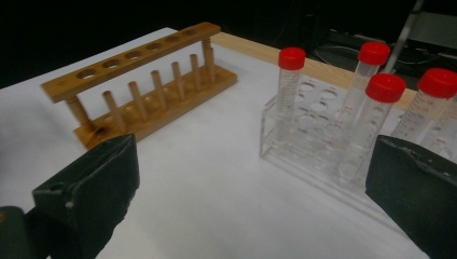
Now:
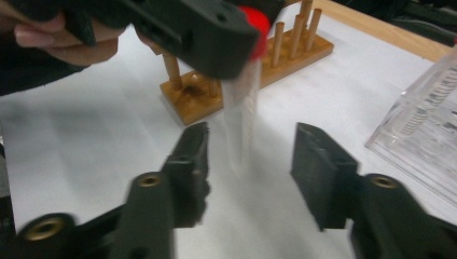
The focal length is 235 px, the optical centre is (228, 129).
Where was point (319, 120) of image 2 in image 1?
[222, 141]
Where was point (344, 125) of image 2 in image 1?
[244, 142]
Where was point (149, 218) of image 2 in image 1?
on the gripper
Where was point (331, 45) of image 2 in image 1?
[234, 75]
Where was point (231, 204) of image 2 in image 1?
[134, 231]
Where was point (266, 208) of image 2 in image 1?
[168, 229]
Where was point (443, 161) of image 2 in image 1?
[312, 158]
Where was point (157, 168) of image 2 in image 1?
hidden
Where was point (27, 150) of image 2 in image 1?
out of view
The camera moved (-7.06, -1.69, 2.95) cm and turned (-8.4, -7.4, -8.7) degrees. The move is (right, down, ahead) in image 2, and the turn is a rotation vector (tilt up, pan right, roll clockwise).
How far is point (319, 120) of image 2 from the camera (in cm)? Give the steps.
In image 1: (222, 141)
Lens distortion: small
Corrected for the turn = (222, 141) rotated by (8.4, 7.4, 8.7) degrees = (253, 108)
Disparity in x = 253 − 319 = -66 px
Pixels from centre = 253 − 228 = 25 px
Depth = (focal length × move right − pixels from centre × move ahead) / disparity = (235 × (-7.06) − 25 × 2.95) / (-66) = (-1659.1 − 73.75) / (-66) = -1732.85 / (-66) = 26.3 cm
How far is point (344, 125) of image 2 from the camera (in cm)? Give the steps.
In image 1: (244, 142)
Lens distortion: small
Corrected for the turn = (244, 142) rotated by (8.4, 7.4, 8.7) degrees = (275, 112)
Disparity in x = 275 − 344 = -69 px
Pixels from centre = 275 − 228 = 47 px
Depth = (focal length × move right − pixels from centre × move ahead) / disparity = (235 × (-7.06) − 47 × 2.95) / (-69) = (-1659.1 − 138.65) / (-69) = -1797.75 / (-69) = 26.1 cm
